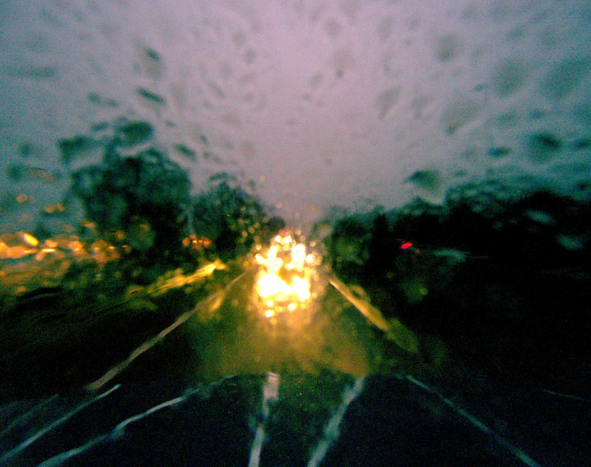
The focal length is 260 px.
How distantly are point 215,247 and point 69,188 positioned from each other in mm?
13931

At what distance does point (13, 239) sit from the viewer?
33291mm

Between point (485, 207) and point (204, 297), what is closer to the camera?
point (204, 297)

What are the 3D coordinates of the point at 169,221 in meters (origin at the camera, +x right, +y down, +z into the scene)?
(-4.50, -0.41, 8.95)

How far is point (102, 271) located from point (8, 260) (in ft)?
52.6

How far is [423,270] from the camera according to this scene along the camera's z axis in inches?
585

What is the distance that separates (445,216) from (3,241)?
3542 inches

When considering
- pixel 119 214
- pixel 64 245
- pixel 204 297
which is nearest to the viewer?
pixel 204 297

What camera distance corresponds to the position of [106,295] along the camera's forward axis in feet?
56.1

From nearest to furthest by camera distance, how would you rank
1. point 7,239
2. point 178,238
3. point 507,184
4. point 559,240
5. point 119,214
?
point 178,238 < point 119,214 < point 507,184 < point 559,240 < point 7,239

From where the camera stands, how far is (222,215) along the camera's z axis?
21.0 meters

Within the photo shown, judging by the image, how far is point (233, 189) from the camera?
73.2 feet

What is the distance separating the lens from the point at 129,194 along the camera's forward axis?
1026 cm

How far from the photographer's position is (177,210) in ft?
29.2

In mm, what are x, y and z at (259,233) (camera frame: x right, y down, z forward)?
(-5062, -12, 35161)

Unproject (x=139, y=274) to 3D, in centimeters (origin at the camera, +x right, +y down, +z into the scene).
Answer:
(-713, 189, 1131)

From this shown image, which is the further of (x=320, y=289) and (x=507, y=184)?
(x=507, y=184)

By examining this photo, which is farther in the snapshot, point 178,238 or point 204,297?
point 178,238

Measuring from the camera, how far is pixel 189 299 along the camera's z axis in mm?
7721

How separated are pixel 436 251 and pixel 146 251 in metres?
26.1

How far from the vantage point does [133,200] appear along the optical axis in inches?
370

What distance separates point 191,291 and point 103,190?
4.86 m

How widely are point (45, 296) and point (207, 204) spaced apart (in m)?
12.9
